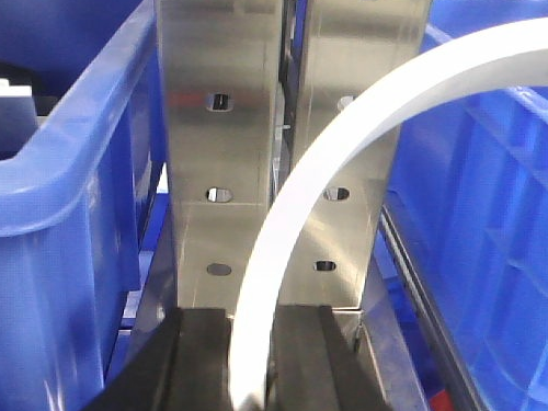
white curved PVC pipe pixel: 340,148
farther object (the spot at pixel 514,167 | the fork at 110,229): No fork in this image.
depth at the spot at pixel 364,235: 0.278 m.
